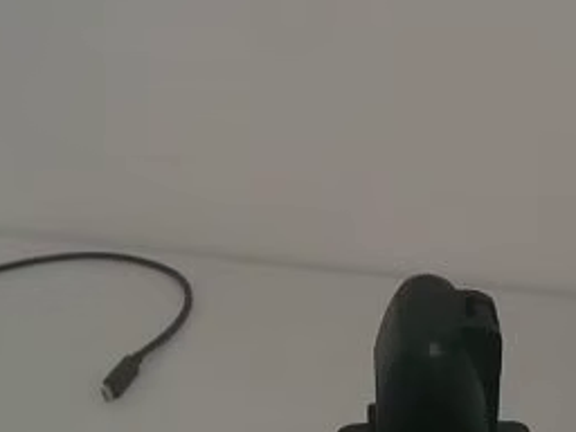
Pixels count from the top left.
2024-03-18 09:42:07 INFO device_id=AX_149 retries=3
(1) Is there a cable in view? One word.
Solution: Yes
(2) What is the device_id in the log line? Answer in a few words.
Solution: The device_id is AX_149
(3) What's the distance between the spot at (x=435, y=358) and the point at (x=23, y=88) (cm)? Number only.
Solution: 56.7
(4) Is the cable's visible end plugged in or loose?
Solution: The cable's visible end is loose, not plugged into anything.
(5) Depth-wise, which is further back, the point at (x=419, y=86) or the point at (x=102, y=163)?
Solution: point at (x=102, y=163)
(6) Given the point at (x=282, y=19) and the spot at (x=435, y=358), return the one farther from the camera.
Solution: point at (x=282, y=19)
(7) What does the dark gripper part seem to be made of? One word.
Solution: Plastic
